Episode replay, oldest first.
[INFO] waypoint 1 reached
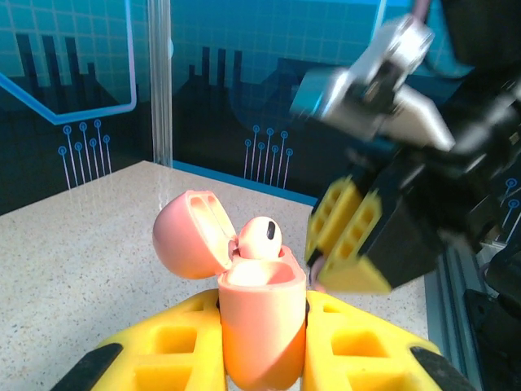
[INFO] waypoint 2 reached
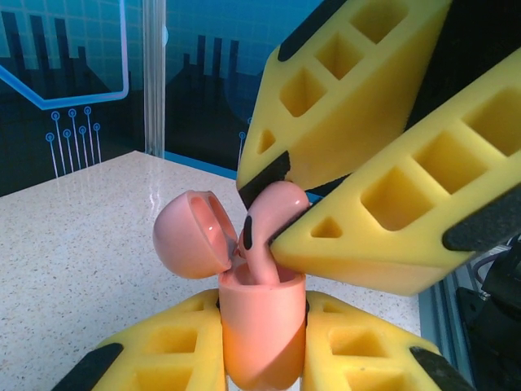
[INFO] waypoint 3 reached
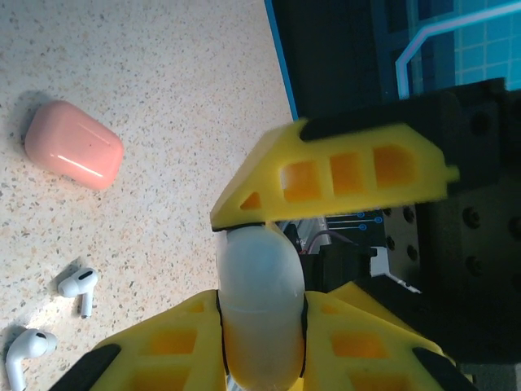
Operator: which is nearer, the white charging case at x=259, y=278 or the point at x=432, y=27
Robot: the white charging case at x=259, y=278
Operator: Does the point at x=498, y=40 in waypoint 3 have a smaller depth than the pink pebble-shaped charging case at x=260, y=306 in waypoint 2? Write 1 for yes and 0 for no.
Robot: 0
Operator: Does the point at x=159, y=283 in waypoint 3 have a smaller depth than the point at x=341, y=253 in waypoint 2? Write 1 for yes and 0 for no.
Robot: 0
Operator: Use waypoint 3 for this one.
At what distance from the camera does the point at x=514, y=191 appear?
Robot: 8.2 centimetres
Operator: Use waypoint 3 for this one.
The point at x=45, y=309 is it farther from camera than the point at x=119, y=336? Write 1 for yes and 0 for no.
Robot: 1
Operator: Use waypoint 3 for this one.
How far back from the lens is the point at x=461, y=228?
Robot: 10.4 centimetres
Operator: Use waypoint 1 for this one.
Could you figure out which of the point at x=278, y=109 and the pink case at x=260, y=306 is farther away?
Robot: the point at x=278, y=109
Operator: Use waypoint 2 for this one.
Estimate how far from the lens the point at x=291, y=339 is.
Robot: 6.9 centimetres
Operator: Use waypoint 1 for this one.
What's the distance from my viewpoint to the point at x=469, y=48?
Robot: 17.3 centimetres
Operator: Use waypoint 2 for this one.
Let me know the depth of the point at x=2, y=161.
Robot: 54.4 centimetres
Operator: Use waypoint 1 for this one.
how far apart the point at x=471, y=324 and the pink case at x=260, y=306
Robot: 47.7 centimetres
